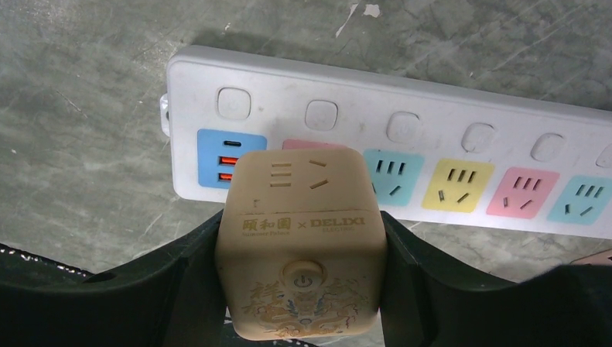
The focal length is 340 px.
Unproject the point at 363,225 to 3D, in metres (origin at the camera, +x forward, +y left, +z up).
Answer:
(0.108, -0.019, -0.017)

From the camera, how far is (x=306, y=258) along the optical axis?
0.105 m

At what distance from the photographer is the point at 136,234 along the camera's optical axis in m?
0.238

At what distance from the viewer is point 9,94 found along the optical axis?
0.606ft

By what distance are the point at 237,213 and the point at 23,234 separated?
0.210m

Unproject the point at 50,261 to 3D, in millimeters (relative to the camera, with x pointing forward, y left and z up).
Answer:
(248, 184, -63)

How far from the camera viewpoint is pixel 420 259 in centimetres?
8.6

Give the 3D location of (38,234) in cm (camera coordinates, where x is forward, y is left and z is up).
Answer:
(23.6, 18.3, -4.2)

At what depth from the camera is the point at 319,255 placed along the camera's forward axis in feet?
0.344

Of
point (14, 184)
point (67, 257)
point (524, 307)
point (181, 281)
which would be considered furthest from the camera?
point (67, 257)

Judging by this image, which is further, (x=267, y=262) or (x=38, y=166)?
(x=38, y=166)

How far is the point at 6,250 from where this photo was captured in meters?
0.241

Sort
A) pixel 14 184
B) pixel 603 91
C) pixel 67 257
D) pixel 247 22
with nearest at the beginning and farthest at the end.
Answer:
1. pixel 247 22
2. pixel 603 91
3. pixel 14 184
4. pixel 67 257

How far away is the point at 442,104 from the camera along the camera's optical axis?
16.2 cm

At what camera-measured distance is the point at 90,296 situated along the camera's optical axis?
0.055 metres

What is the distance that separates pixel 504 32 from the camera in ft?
0.568

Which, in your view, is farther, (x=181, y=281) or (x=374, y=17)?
(x=374, y=17)

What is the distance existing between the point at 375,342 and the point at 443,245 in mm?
131

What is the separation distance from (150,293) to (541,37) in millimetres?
215

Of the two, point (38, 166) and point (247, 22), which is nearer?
point (247, 22)

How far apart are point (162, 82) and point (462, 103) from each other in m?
0.156

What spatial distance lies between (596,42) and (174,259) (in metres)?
0.235

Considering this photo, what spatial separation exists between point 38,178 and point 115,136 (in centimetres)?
6.1
